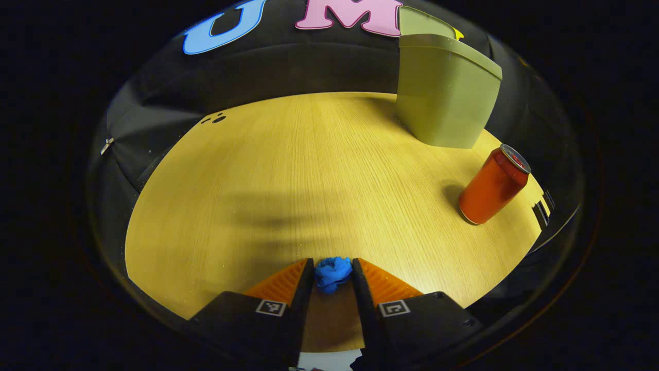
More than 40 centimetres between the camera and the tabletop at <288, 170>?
No.

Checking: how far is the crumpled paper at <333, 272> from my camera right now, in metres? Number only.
0.115

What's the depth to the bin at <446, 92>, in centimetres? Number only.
17.6

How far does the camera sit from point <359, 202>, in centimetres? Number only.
19.1

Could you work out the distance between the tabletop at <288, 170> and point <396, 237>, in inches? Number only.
6.8

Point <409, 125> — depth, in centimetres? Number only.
31.6

